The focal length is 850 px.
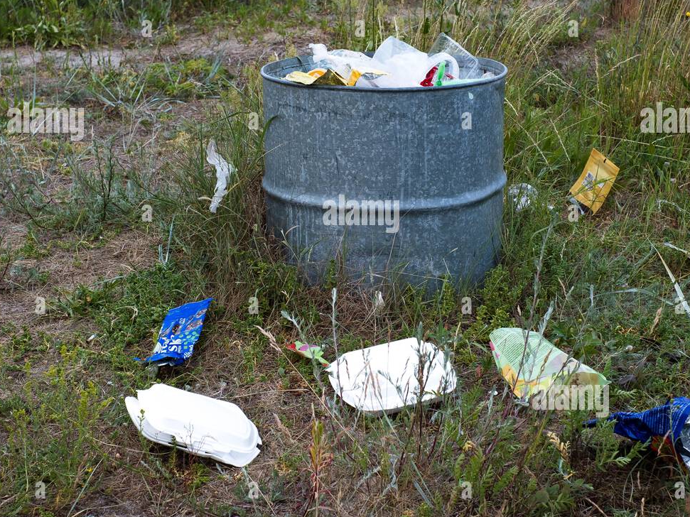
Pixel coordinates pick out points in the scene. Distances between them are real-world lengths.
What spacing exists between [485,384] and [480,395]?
63 millimetres

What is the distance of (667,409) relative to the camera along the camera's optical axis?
91.7 inches

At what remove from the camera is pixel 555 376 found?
2375mm

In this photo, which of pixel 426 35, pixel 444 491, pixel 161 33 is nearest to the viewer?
pixel 444 491

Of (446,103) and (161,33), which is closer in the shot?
(446,103)

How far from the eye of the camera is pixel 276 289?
3113 millimetres

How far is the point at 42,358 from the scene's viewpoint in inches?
116

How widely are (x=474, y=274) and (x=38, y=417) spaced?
159 cm

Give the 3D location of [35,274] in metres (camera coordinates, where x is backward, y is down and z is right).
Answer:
(-3.42, 0.06, -1.23)

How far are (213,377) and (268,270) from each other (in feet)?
1.47

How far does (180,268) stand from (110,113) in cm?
181

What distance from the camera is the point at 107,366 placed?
9.46 ft

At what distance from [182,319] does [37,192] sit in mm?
1488

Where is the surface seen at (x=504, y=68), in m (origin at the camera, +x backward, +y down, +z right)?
(-3.25, -0.73, 0.61)

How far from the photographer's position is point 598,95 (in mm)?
4313

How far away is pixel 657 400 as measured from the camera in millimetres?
2672

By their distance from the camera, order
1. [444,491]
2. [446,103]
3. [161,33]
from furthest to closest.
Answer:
[161,33], [446,103], [444,491]

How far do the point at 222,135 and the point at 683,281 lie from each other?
1.99 metres

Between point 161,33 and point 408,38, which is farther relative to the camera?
point 161,33

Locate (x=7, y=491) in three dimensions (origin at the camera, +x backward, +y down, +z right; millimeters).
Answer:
(-2319, 628, -909)

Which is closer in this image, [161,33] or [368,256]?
[368,256]

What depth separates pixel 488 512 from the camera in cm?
214

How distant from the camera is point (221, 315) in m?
3.14
